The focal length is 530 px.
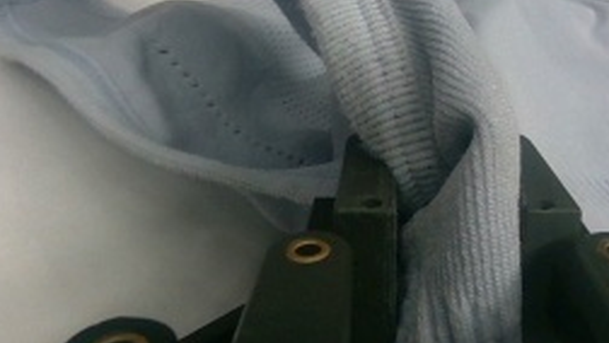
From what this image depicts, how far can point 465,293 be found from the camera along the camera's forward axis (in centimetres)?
7.3

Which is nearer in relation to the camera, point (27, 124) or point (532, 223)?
point (532, 223)

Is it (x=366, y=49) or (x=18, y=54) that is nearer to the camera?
(x=366, y=49)

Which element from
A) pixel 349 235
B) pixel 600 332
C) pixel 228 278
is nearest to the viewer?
pixel 600 332

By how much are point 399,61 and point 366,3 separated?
0.012m

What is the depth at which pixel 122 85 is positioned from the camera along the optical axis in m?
0.183

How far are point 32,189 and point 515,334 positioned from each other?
0.535 feet

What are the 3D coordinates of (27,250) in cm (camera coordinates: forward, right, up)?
(17.5, -8.3, -2.4)

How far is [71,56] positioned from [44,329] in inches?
3.34

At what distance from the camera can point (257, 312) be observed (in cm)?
6.3

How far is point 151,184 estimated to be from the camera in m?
0.193

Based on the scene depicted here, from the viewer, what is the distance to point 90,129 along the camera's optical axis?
200 mm

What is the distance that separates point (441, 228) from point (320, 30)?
0.039 m

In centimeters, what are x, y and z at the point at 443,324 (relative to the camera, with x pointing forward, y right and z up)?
(7.4, 2.0, -2.2)

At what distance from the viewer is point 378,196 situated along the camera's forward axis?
8.3 centimetres

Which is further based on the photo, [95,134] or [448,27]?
[95,134]

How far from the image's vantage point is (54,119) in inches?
7.83

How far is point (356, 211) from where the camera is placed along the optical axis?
79mm

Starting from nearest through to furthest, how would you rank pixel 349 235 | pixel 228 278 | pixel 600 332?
pixel 600 332
pixel 349 235
pixel 228 278

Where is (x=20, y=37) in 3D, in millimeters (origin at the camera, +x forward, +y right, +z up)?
(196, -96, 47)

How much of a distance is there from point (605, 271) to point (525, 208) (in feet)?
0.049

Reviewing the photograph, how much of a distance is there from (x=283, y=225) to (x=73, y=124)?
8.3 centimetres

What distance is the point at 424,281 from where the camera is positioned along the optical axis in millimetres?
79
